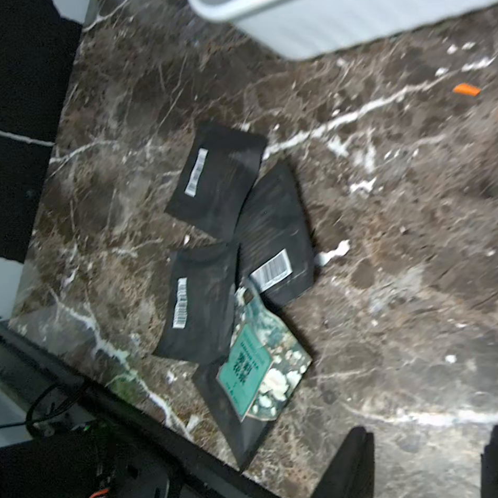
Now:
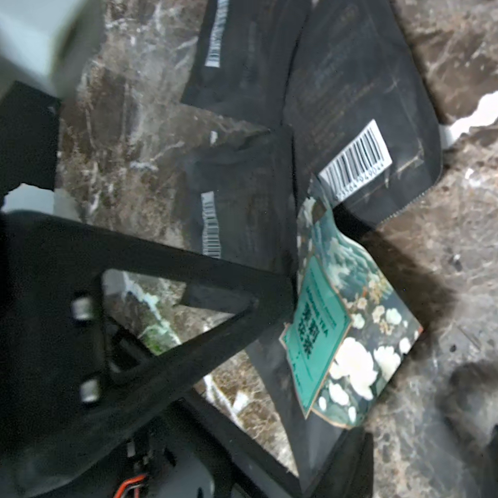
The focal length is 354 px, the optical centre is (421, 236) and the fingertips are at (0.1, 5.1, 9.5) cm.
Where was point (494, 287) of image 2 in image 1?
[342, 336]
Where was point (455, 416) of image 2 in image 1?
[322, 407]
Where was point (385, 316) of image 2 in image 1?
[292, 355]
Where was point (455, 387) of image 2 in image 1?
[322, 391]
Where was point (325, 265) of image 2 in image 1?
[255, 329]
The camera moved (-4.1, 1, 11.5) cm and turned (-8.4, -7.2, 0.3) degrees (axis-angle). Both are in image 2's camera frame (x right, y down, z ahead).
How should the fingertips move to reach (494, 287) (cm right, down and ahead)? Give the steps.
Same point in image 1: (342, 336)
Lens distortion: small
Corrected for the turn = (342, 336) rotated by (8.4, 7.2, -0.3) degrees = (390, 281)
Disparity in x = 390 − 494 = -104 px
Pixels from centre = 390 − 421 = -31 px
Depth = (focal length × move right − pixels from centre × move ahead) ÷ disparity = (354 × (-4.1) − (-31) × 11.5) ÷ (-104) = (-1451.4 − (-356.5)) ÷ (-104) = -1094.9 ÷ (-104) = 10.5 cm
Right of the camera = (x − centre x) × depth ÷ focal length = (494 − 421) × 10.5 ÷ 354 = 2.2 cm
Down from the camera = (y − centre y) × depth ÷ focal length = (287 − 236) × 10.5 ÷ 354 = 1.5 cm
From the fingertips = (right, down, depth) − fingertips = (2.2, 1.5, 10.5) − (0.1, 5.1, 9.5) = (2.1, -3.6, 1.0) cm
Between the fingers? no
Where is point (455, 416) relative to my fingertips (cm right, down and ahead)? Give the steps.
Same point in image 1: (322, 407)
Lens distortion: small
Corrected for the turn = (322, 407) rotated by (8.4, 7.2, -0.3) degrees = (373, 344)
Disparity in x = 373 − 455 = -82 px
Pixels from centre = 373 − 421 = -48 px
Depth = (focal length × move right − pixels from centre × move ahead) ÷ disparity = (354 × (-4.1) − (-48) × 11.5) ÷ (-82) = (-1451.4 − (-552)) ÷ (-82) = -899.4 ÷ (-82) = 11.0 cm
Right of the camera ≈ 1.1 cm
Down from the camera ≈ 5.2 cm
From the fingertips = (right, down, depth) − fingertips = (1.1, 5.2, 11.0) − (0.1, 5.1, 9.5) = (1.0, 0.1, 1.5) cm
Between the fingers? maybe
